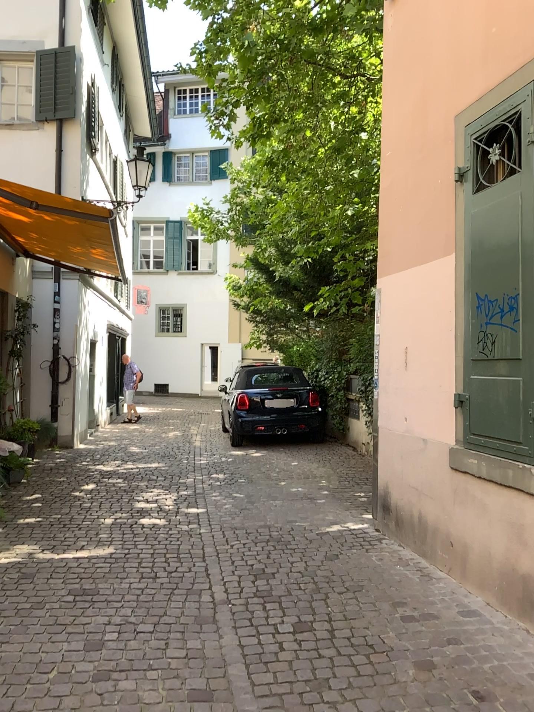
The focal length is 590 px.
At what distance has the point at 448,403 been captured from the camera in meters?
4.05

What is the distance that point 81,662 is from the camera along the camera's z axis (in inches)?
110

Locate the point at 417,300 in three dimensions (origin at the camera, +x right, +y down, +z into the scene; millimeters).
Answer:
(1134, -407, 4520)

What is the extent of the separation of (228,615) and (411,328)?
2488 mm

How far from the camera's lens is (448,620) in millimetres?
3275

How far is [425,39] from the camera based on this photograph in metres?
4.52

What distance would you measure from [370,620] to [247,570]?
105 centimetres

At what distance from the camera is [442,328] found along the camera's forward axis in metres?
4.13

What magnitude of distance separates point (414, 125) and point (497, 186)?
1359mm

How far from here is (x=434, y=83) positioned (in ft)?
14.2

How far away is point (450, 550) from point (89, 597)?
2319mm

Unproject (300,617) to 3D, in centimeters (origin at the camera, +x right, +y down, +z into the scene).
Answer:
(18, 149, 336)

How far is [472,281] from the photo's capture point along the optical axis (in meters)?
3.69

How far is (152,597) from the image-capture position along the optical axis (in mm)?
3578

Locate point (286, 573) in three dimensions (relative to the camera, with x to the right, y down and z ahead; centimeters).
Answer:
(12, 149, 404)

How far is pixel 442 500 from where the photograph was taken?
4094 mm

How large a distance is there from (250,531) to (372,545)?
1020 mm

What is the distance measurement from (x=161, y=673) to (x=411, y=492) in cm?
244
